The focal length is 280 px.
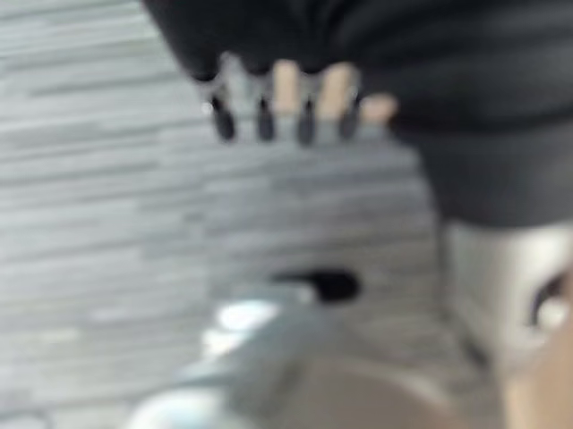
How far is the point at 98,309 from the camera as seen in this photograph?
57.0cm

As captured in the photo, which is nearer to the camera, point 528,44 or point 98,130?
point 528,44

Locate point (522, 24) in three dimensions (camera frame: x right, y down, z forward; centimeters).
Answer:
(6.8, -6.1, 8.2)

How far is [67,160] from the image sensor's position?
569 millimetres

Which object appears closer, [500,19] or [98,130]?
[500,19]

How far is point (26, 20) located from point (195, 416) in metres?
0.859

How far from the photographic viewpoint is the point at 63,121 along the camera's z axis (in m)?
0.570

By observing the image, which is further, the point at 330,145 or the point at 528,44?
the point at 330,145

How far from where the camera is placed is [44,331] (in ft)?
1.876

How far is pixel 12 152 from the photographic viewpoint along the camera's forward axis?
571mm

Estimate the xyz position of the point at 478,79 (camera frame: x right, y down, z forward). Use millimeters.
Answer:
(66, -54, 100)

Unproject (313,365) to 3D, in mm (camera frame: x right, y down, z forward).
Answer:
(14, 91, 190)

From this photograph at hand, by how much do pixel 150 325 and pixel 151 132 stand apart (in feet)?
1.277

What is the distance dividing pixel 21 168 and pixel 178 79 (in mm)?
371

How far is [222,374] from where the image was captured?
16.8 centimetres

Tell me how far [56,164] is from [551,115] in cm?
74.5

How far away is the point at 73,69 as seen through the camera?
571 millimetres

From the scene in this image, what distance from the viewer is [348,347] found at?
22.1 centimetres

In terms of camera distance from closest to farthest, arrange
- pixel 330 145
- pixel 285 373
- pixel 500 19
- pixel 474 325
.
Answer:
pixel 500 19, pixel 285 373, pixel 474 325, pixel 330 145

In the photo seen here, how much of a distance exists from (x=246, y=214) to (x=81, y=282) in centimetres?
36.2

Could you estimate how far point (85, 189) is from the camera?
1.865 feet

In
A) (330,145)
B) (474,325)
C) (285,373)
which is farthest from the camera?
(330,145)

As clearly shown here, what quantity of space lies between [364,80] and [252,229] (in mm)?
483
